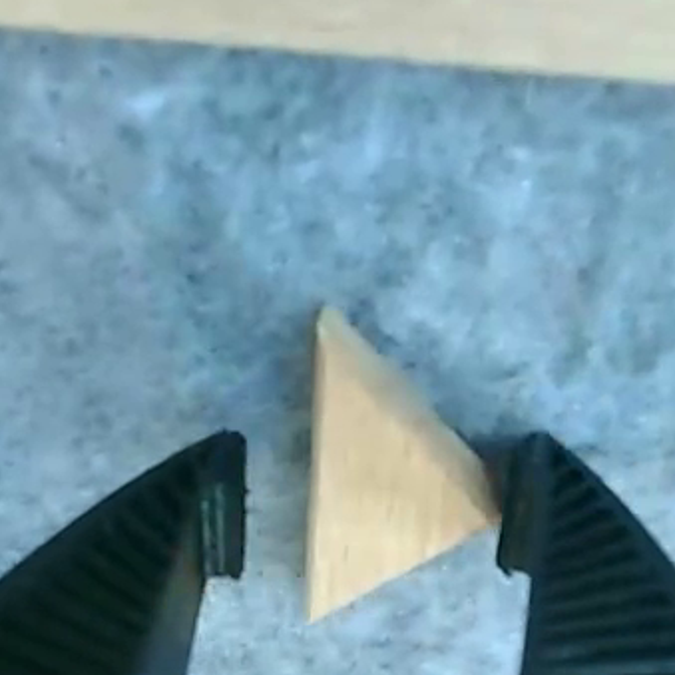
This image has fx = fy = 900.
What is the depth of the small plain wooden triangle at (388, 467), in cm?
11.6
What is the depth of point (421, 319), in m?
0.109
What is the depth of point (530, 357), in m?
0.110
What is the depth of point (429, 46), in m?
0.085
